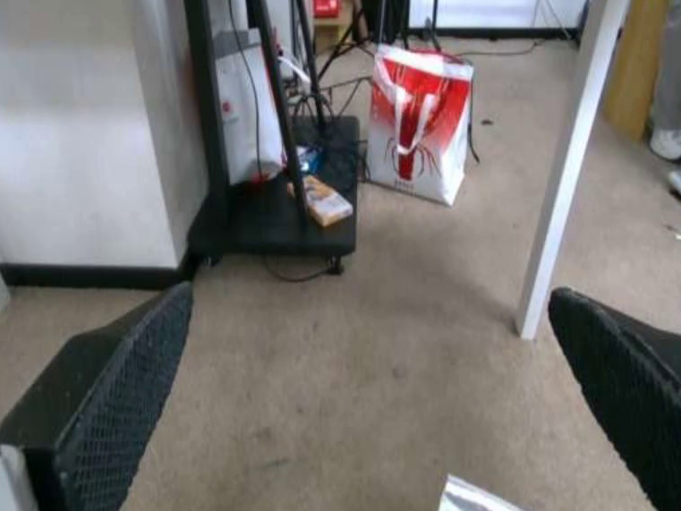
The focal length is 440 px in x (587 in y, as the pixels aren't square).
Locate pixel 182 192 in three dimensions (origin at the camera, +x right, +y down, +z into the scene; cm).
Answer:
(-37.8, -11.1, 103.1)

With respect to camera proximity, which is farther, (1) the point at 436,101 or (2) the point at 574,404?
(1) the point at 436,101

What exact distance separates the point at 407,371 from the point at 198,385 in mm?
413

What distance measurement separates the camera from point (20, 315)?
0.97 m

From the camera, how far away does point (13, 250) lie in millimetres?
1004

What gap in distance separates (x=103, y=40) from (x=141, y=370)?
0.88 metres

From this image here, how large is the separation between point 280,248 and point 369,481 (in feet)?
1.60

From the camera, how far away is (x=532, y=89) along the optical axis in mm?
2042

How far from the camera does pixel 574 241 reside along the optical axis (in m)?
1.18

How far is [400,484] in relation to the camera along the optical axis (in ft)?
2.27

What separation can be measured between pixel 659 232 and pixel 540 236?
62.2 centimetres

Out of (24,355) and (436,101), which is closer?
(24,355)

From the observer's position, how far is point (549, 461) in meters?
0.71

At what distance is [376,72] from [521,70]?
4.317 ft

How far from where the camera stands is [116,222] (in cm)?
96.4

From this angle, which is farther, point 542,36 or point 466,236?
point 542,36

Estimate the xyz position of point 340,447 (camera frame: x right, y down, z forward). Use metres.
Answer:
(0.000, 0.251, 0.742)

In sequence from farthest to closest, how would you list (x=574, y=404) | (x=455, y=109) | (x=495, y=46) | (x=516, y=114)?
(x=495, y=46)
(x=516, y=114)
(x=455, y=109)
(x=574, y=404)

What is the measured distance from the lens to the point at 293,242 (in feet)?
3.41

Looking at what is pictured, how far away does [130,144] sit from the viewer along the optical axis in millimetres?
885

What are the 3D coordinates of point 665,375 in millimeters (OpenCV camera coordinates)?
(63, 17, 84)

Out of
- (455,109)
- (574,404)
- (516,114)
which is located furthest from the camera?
(516,114)

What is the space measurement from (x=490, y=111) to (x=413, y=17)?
1064 mm
